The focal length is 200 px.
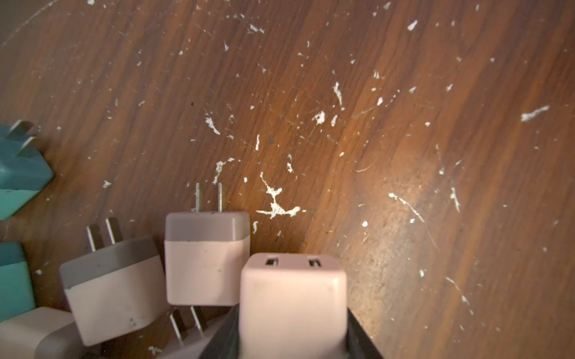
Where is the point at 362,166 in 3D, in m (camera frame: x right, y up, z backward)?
(0.046, 0.016, -0.125)

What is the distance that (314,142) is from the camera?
12.7cm

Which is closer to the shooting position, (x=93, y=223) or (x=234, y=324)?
(x=234, y=324)

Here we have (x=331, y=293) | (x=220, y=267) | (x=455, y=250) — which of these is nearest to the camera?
(x=331, y=293)

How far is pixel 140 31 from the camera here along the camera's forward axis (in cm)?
13.5

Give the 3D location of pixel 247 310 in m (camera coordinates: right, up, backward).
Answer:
(-0.014, -0.037, -0.069)

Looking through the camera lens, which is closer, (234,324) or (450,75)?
(234,324)

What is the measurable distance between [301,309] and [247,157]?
0.089 meters

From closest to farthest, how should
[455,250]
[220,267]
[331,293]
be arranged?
[331,293], [220,267], [455,250]

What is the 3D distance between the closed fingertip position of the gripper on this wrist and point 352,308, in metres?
0.049

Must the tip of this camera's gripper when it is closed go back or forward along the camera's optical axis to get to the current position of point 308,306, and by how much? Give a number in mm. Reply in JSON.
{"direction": "back", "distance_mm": 26}

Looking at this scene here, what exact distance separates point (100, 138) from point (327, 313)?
0.550ft

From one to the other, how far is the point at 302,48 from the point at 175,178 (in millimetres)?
113

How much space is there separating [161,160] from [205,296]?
0.278 ft

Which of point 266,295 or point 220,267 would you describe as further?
point 220,267

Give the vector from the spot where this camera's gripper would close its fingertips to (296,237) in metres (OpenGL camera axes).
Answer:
(0.005, 0.025, -0.030)

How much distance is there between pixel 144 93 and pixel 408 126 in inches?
6.73

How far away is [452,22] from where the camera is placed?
0.414 feet

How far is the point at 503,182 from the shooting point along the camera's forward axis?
0.121m

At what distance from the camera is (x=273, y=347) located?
6.9 cm

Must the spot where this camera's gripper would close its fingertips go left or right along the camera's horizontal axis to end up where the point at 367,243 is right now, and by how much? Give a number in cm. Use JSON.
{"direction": "right", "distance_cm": 4.8}

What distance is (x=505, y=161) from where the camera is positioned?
0.122 metres

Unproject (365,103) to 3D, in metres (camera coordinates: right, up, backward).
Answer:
(0.049, 0.053, -0.127)

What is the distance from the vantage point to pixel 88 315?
4.00 inches

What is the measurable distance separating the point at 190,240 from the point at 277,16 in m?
0.140

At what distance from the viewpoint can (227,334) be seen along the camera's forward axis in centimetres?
7.3

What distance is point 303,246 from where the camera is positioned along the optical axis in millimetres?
125
